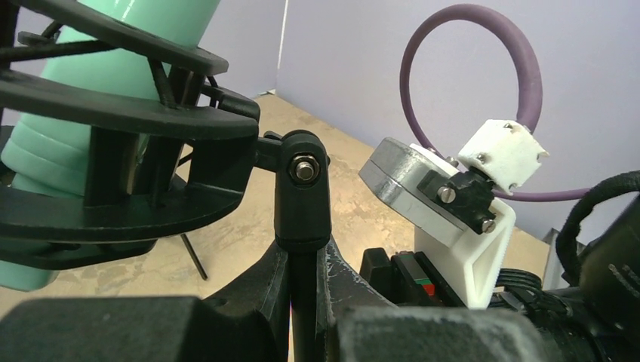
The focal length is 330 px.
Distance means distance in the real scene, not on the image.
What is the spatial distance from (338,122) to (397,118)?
0.16 meters

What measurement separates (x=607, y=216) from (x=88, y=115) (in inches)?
27.86

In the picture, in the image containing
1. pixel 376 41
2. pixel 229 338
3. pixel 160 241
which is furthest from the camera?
pixel 376 41

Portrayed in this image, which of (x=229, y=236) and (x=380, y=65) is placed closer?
(x=229, y=236)

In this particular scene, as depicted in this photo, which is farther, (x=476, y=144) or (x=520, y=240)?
(x=520, y=240)

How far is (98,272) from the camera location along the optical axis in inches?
13.80

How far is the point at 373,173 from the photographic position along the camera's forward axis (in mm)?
136

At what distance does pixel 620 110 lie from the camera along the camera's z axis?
1.553 ft

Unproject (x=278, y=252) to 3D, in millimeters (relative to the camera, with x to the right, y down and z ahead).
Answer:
(-16, 24, 112)

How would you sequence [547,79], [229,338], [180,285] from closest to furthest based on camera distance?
1. [229,338]
2. [180,285]
3. [547,79]

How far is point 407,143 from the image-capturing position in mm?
700

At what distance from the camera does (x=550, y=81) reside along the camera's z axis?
0.51 metres

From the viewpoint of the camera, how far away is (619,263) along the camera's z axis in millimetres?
121

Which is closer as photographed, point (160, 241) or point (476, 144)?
point (476, 144)

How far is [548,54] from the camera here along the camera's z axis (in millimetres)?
501

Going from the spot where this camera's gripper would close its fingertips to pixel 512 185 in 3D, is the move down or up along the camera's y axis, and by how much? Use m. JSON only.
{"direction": "up", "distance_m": 0.024}

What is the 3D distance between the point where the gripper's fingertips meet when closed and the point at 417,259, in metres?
0.06

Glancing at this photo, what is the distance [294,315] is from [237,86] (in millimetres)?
766

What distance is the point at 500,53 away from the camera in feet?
1.77

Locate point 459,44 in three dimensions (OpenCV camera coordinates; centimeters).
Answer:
(24.0, -24.8, 57.4)

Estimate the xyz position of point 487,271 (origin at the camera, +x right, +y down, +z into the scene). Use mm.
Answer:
(59, 32, 117)

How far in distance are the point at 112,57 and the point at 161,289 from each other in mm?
328

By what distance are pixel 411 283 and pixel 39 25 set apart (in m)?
0.58

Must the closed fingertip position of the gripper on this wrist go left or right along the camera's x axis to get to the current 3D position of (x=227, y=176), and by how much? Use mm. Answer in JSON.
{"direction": "left", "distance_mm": 24}

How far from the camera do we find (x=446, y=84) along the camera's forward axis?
61.0 centimetres

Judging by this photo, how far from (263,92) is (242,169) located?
811 millimetres

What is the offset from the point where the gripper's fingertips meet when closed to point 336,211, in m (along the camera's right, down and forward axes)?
(0.026, 0.019, 0.374)
